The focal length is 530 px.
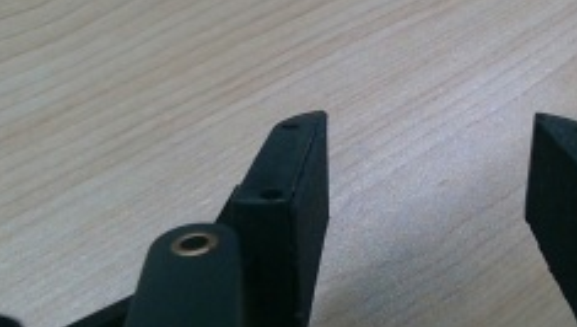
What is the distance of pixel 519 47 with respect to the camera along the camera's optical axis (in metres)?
0.156

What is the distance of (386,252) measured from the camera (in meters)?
0.127

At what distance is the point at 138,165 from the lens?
0.485 ft

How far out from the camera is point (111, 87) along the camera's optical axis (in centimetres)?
16.4

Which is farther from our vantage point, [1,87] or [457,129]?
[1,87]

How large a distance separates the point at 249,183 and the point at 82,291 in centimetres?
7.1

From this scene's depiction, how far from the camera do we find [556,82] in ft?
0.484

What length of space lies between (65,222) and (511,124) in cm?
11.8

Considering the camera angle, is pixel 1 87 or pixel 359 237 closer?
pixel 359 237

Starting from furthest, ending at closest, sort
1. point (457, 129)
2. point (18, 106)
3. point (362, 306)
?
point (18, 106) > point (457, 129) > point (362, 306)

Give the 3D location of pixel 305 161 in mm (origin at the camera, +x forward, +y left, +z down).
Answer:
(84, -3, 0)

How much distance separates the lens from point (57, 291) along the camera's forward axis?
13.2 centimetres

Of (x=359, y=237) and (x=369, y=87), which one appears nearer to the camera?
(x=359, y=237)

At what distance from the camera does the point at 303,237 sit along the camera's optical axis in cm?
7.8

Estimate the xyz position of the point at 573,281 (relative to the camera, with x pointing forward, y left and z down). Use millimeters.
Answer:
(79, -45, 19)

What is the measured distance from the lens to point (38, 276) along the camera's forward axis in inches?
5.28

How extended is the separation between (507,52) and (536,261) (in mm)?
68

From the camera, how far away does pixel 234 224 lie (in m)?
0.074

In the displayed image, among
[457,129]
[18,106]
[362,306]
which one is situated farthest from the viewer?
[18,106]

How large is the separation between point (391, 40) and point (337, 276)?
0.078 m

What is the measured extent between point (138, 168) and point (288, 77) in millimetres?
48

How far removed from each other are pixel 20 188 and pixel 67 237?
0.068 feet

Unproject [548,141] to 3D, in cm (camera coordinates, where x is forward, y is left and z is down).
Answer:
(8.5, -4.4, -0.4)
